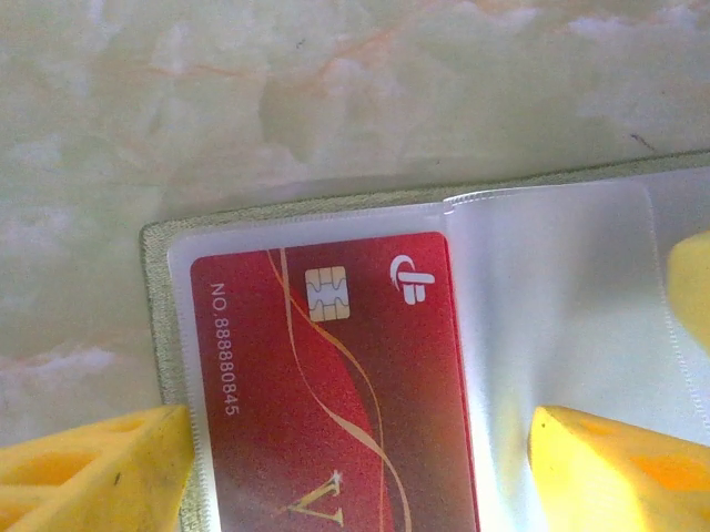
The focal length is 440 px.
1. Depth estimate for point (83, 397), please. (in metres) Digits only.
0.098
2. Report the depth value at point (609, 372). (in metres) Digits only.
0.105
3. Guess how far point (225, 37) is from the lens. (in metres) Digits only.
0.103
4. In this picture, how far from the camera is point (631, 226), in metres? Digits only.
0.107
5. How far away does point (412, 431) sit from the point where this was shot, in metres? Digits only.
0.098
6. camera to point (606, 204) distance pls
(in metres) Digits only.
0.106
